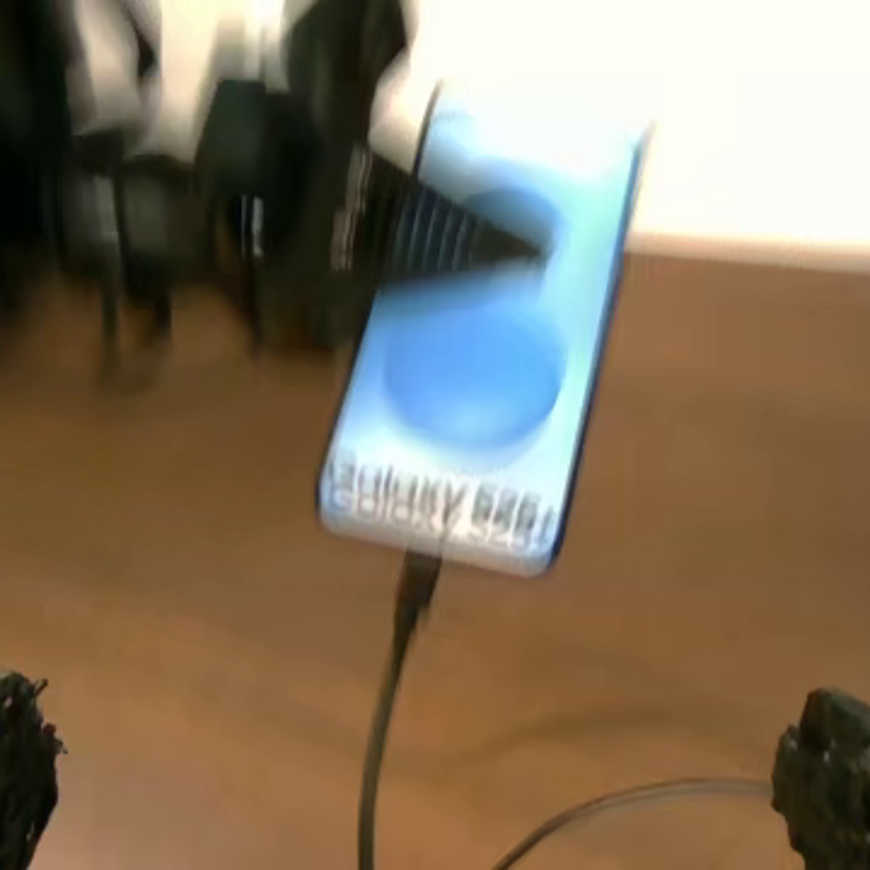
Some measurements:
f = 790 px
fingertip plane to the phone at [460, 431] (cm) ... 14
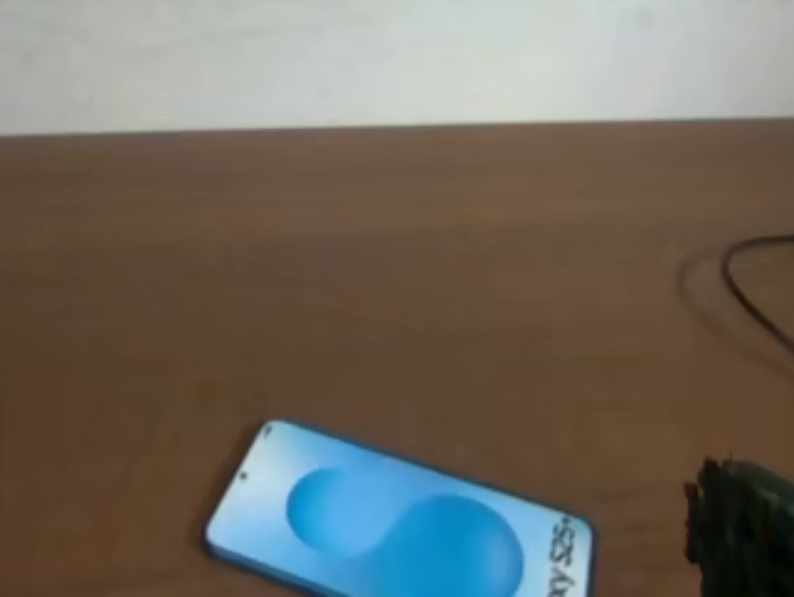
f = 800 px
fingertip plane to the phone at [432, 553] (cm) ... 17
